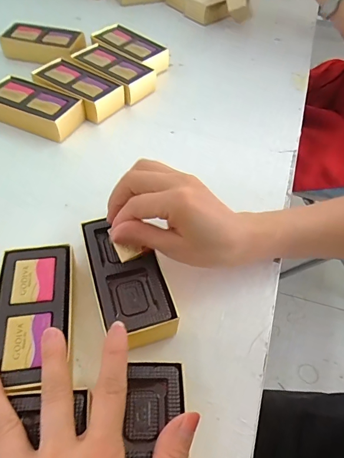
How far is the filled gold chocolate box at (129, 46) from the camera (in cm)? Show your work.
Edges: (93, 33), (167, 69)
Real size ≈ 12.6 cm
Size in the image = sqrt((167 - 93)^2 + (69 - 33)^2) = 82 px
Focal length ≈ 360 px
Distance from the camera = focal length * real size / size in the image = 360 * 12.6 / 82 = 55.3 cm
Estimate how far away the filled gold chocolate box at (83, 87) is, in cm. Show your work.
Edges: (35, 70), (119, 109)
Real size ≈ 12.5 cm
Size in the image = sqrt((119 - 35)^2 + (109 - 70)^2) = 93 px
Distance from the camera = focal length * real size / size in the image = 360 * 12.5 / 93 = 48.4 cm
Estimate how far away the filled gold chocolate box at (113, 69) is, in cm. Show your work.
Edges: (89, 46), (148, 95)
Real size ≈ 11.0 cm
Size in the image = sqrt((148 - 89)^2 + (95 - 46)^2) = 77 px
Distance from the camera = focal length * real size / size in the image = 360 * 11.0 / 77 = 51.4 cm
